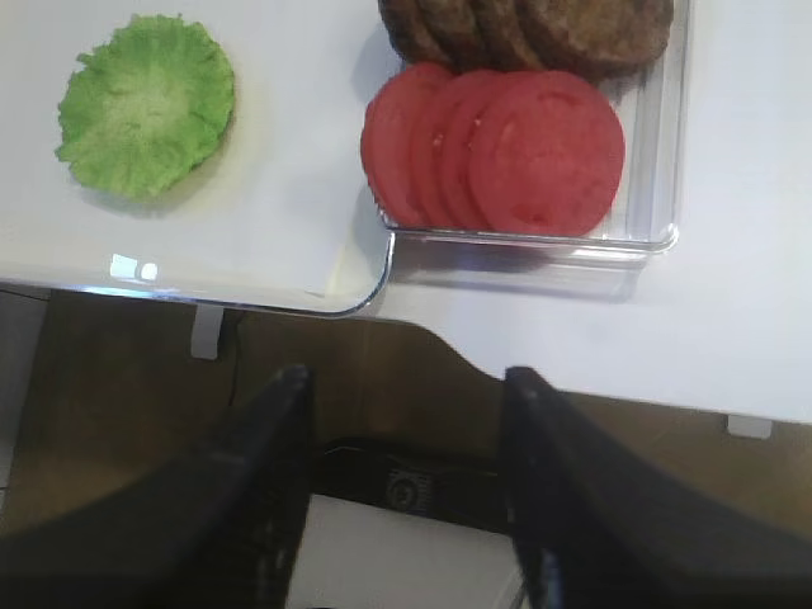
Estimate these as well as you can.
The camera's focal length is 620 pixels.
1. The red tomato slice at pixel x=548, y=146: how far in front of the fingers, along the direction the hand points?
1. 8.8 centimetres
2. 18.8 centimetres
2
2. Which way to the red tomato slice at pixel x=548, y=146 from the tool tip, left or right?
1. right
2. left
1
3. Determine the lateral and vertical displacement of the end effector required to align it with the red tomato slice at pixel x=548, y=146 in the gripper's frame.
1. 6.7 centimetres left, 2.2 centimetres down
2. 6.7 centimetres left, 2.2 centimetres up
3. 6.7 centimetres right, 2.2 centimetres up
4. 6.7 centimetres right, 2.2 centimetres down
3
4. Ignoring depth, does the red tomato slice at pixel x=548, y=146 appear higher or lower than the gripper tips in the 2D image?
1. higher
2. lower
1
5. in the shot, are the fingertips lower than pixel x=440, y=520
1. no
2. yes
1
